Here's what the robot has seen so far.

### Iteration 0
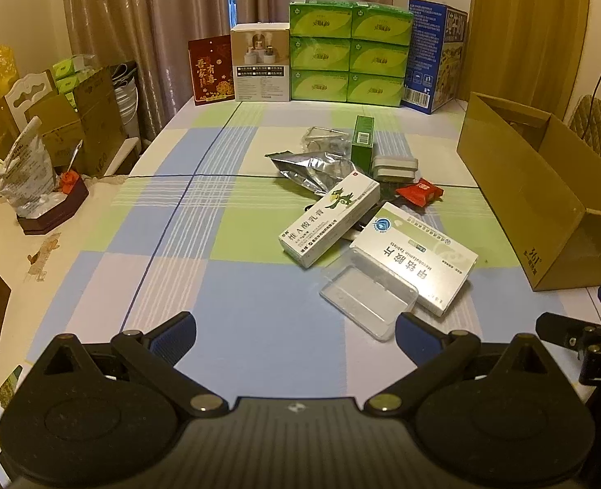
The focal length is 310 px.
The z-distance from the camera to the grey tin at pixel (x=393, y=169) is 15 inches.

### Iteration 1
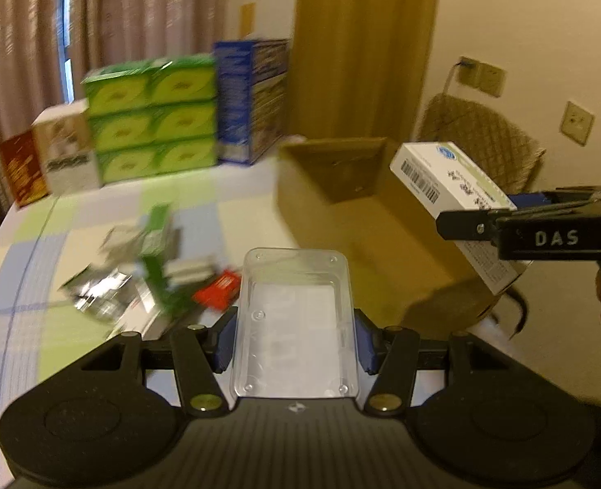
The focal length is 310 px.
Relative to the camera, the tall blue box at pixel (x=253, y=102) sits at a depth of 23 inches.
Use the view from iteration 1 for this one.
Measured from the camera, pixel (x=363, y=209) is 22 inches away.
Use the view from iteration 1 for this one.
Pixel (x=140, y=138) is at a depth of 21 inches.
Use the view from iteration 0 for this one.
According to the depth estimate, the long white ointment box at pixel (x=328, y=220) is 13 inches from the camera.
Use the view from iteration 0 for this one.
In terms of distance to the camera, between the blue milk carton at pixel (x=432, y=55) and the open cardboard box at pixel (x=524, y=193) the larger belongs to the blue milk carton.
